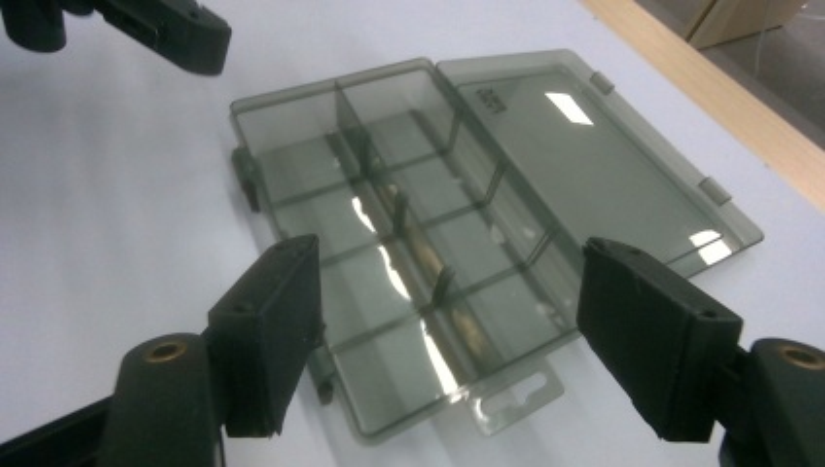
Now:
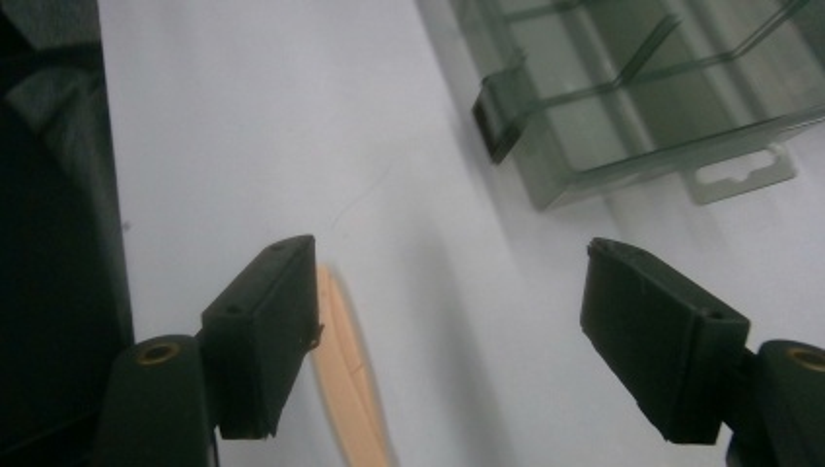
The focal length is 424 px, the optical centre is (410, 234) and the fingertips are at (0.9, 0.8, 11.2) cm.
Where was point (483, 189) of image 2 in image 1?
[320, 430]
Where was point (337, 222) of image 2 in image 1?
out of view
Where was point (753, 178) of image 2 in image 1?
[532, 399]
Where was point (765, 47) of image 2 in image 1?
[545, 260]
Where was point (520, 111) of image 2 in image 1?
[329, 373]
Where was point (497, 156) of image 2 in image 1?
[324, 399]
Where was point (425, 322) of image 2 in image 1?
out of view
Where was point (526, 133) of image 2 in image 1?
[336, 387]
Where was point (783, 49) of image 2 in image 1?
[555, 264]
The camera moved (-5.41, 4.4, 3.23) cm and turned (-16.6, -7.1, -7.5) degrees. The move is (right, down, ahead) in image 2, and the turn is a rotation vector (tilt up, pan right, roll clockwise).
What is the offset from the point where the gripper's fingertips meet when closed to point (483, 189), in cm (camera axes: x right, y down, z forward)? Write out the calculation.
In image 1: (320, 430)
Lens distortion: small
Corrected for the turn = (320, 430) rotated by (16.6, 7.1, 7.5) degrees = (364, 285)
Parallax in x = 364 - 483 = -119 px
Pixels from centre = 364 - 410 = -46 px
Depth = (focal length * move right - pixels from centre * move ahead) / parallax = (424 * (-5.41) - (-46) * 3.23) / (-119) = (-2293.84 - (-148.58)) / (-119) = -2145.26 / (-119) = 18.0 cm
Right of the camera = (x - centre x) * depth / focal length = (483 - 410) * 18.0 / 424 = 3.1 cm
Down from the camera = (y - centre y) * depth / focal length = (189 - 234) * 18.0 / 424 = -1.9 cm
Offset = (right, down, depth) - fingertips = (3.1, -1.9, 18.0) - (0.9, 0.8, 11.2) = (2.2, -2.7, 6.8) cm
If I closed now, would that point be between the fingertips? no
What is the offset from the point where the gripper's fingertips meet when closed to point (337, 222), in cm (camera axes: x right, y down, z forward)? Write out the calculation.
In image 1: out of view, so can't triangulate
Estimated depth: about 17.1 cm
Right of the camera = (x - centre x) * depth / focal length = (337 - 410) * 17.1 / 424 = -2.9 cm
Down from the camera = (y - centre y) * depth / focal length = (222 - 234) * 17.1 / 424 = -0.5 cm
Offset = (right, down, depth) - fingertips = (-2.9, -0.5, 17.1) - (0.9, 0.8, 11.2) = (-3.8, -1.3, 5.9) cm
If I closed now, would that point be between the fingertips? no
